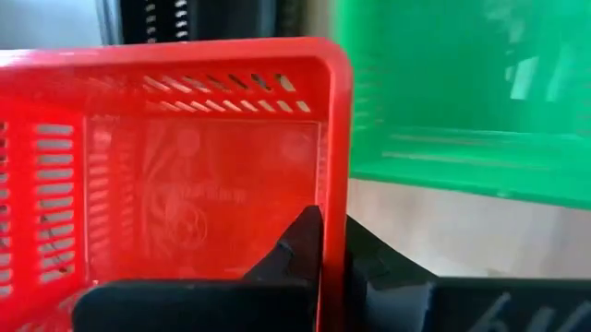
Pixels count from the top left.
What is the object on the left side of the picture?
It is a plastic basket with slotted sides.

From the camera, how far is point (556, 126) (centimetres)? Use a full sentence.
Along the camera's viewing axis, point (556, 126) is 16.2cm out.

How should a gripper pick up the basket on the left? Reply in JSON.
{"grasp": "pinch the rim", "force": "gentle but firm", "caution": "lift slowly and keep it level"}

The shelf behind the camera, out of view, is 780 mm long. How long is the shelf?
The shelf is 780 mm long.

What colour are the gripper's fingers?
The gripper's fingers are black.

